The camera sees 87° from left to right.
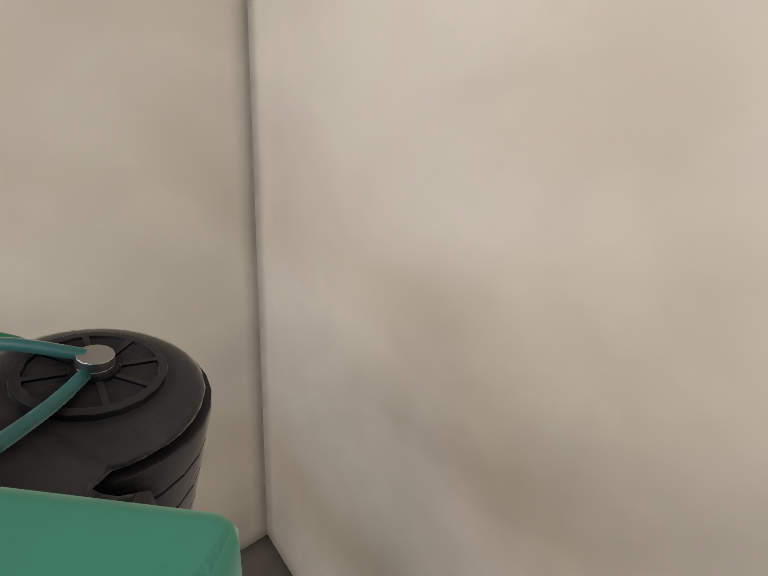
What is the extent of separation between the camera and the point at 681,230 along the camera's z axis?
1.021 ft

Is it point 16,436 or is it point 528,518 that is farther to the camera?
point 528,518

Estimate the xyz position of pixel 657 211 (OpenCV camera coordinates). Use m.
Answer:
(0.217, -0.061, 0.321)

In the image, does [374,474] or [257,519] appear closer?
[374,474]

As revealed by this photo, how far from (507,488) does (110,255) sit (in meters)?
0.752

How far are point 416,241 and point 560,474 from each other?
0.315m

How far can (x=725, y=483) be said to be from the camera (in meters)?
0.322

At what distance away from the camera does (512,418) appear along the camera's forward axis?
0.468m

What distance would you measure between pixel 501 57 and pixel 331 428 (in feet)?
2.275

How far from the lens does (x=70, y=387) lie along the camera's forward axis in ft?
0.562

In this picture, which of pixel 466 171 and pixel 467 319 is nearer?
pixel 466 171

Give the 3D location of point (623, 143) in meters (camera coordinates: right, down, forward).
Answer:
(0.195, -0.118, 0.329)

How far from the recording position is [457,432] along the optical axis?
1.775ft

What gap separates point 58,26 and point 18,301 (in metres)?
0.430

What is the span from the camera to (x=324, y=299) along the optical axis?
0.734m

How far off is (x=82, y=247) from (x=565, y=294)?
0.766 metres

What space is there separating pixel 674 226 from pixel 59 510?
0.385m

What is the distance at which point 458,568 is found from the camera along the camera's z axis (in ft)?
1.954

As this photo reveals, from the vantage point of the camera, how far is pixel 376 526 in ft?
2.470

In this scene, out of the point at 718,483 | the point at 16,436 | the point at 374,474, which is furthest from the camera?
the point at 374,474

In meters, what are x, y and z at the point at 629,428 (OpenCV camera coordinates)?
(0.225, 0.129, 0.370)

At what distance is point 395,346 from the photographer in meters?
0.605

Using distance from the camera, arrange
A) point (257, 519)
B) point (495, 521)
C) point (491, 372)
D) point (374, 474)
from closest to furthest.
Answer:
point (491, 372)
point (495, 521)
point (374, 474)
point (257, 519)
